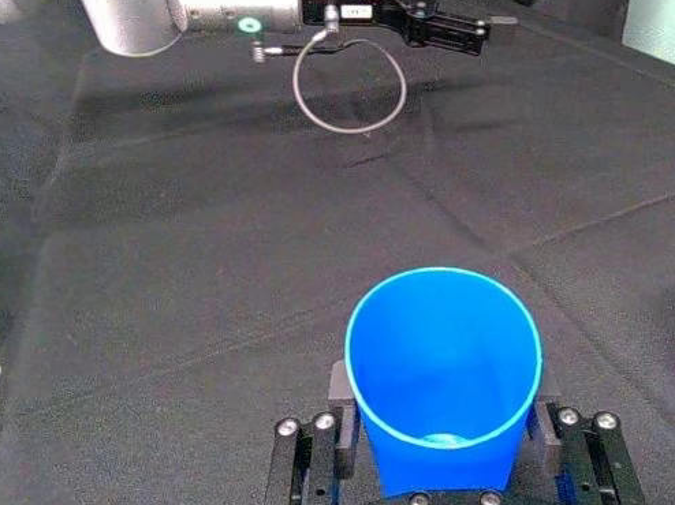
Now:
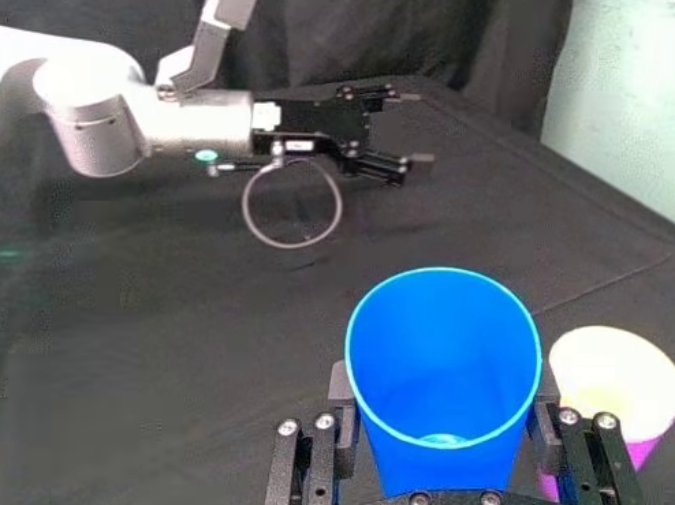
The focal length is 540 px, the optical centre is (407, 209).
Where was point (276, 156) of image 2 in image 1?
[330, 20]
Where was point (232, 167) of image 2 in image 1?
[280, 50]
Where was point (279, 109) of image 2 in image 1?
out of view
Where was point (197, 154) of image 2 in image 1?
[240, 23]
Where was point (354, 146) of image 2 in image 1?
[422, 7]
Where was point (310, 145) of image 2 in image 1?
[369, 10]
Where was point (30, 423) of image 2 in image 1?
[60, 312]
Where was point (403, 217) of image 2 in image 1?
[474, 115]
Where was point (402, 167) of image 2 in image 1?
[479, 29]
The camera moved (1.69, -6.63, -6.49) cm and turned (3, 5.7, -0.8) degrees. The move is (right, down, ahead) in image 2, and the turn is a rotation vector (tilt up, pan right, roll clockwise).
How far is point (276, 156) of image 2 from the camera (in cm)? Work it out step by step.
In image 1: (330, 20)
Lens distortion: small
Corrected for the turn = (330, 20) rotated by (-3, -5.7, 0.8) degrees = (278, 47)
Shift in y = 47 − 156 = -109 px
Pixels from centre = 47 − 209 = -162 px
Depth = (focal length × move down − pixels from centre × move ahead) / shift = (540 × (-6.63) − (-162) × (-6.49)) / (-109) = (-3580.2 − 1051.38) / (-109) = -4631.58 / (-109) = 42.5 cm
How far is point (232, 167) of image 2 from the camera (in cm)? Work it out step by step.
In image 1: (280, 50)
Lens distortion: small
Corrected for the turn = (280, 50) rotated by (-3, -5.7, 0.8) degrees = (226, 74)
Shift in y = 74 − 167 = -93 px
Pixels from centre = 74 − 209 = -135 px
Depth = (focal length × move down − pixels from centre × move ahead) / shift = (540 × (-6.63) − (-135) × (-6.49)) / (-93) = (-3580.2 − 876.15) / (-93) = -4456.35 / (-93) = 47.9 cm
